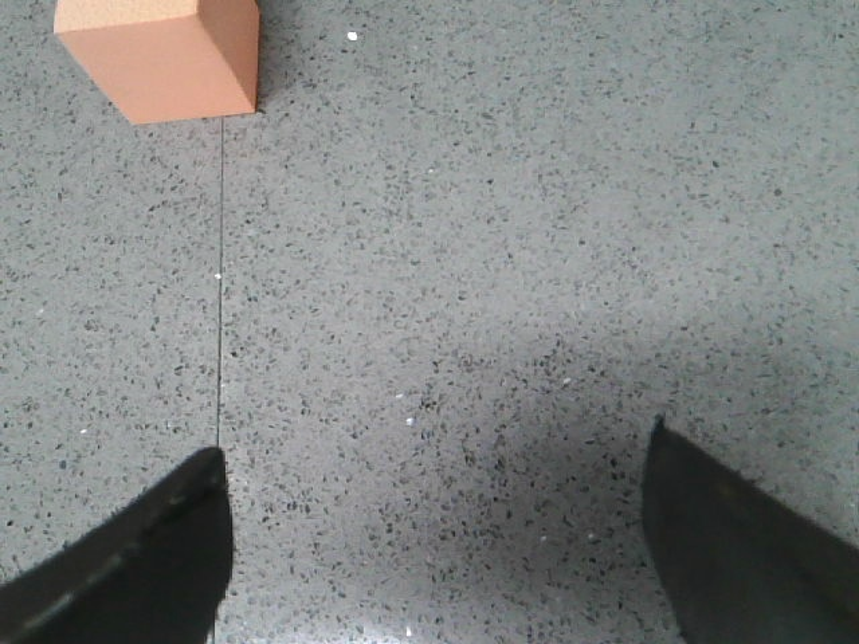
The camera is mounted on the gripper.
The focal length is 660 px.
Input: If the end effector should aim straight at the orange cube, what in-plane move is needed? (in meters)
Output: 0.111 left, then 0.072 up
